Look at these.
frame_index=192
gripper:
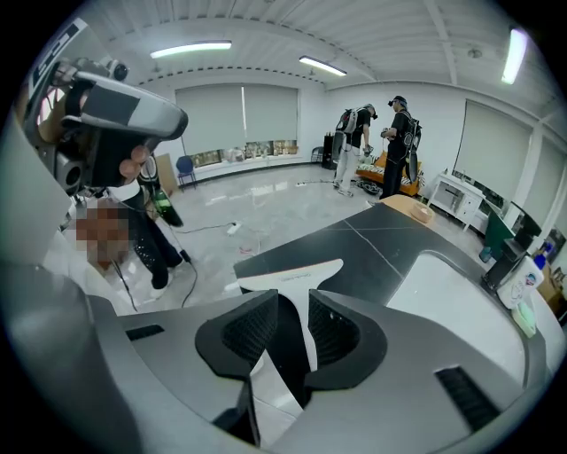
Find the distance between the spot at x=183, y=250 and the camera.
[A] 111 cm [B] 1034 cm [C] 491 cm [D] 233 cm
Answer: A
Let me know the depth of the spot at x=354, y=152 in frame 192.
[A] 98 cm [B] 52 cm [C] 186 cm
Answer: C
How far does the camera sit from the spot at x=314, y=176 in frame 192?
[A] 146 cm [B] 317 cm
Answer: B
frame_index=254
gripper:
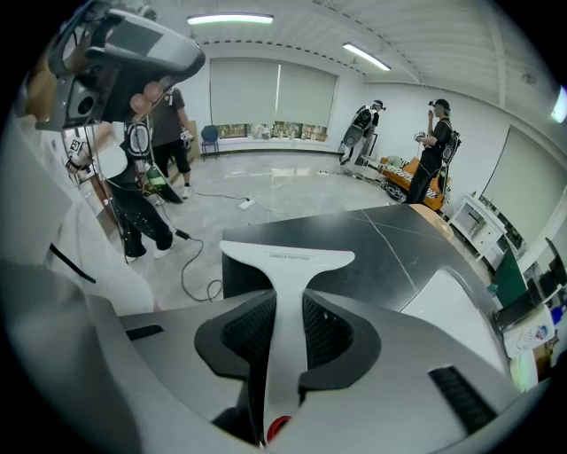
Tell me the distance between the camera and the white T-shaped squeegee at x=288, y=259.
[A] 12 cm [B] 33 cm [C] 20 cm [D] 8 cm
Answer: A
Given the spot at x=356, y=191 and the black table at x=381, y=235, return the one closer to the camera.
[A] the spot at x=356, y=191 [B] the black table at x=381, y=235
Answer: B
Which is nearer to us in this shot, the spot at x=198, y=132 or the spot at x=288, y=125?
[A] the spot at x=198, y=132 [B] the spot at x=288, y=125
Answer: A
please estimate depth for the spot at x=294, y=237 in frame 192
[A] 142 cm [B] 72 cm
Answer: A
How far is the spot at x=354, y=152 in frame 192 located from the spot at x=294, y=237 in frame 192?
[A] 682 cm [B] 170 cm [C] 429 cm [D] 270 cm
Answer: B
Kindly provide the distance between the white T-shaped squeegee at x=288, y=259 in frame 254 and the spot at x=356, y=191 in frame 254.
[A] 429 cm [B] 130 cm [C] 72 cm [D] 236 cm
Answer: D
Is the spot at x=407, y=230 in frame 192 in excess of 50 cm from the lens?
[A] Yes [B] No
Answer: B
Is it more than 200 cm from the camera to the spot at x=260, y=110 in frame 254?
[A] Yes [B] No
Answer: A
